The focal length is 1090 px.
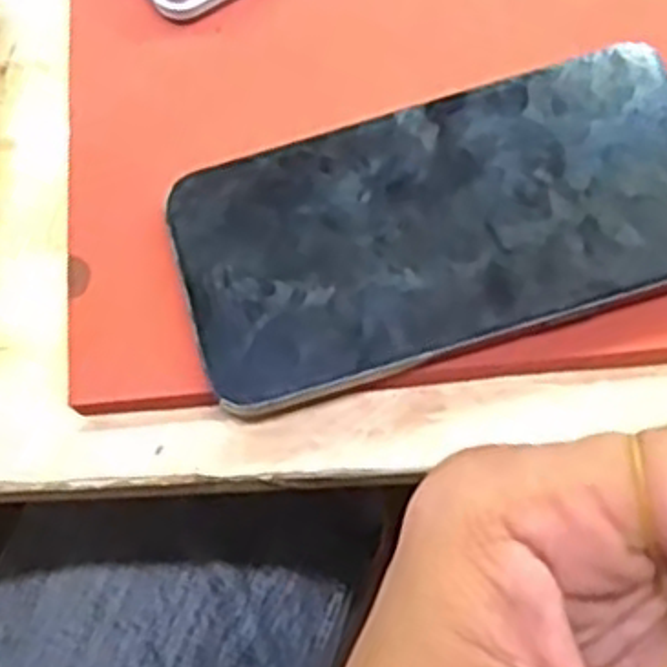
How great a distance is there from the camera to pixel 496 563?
0.17 meters

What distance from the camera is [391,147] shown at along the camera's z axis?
1.072 feet

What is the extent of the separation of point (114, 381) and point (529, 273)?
4.89 inches

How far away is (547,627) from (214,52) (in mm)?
239

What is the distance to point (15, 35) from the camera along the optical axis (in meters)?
0.36

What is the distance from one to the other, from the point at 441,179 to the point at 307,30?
0.08 meters

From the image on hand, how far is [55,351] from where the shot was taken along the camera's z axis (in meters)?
0.33

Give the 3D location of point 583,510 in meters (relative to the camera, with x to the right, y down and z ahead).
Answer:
(0.039, 0.027, 0.173)

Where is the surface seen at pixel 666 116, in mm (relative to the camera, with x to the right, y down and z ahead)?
(100, -66, 322)

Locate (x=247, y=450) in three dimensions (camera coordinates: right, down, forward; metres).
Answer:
(-0.025, 0.033, 0.319)

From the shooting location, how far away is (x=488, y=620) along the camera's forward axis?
170mm

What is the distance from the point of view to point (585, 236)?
31.4 centimetres

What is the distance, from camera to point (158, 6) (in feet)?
1.15

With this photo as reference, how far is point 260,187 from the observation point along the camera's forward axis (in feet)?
1.07

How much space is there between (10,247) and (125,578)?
0.485ft

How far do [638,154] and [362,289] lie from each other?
9.2 cm

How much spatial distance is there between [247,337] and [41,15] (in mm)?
144

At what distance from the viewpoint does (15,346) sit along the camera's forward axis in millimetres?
333
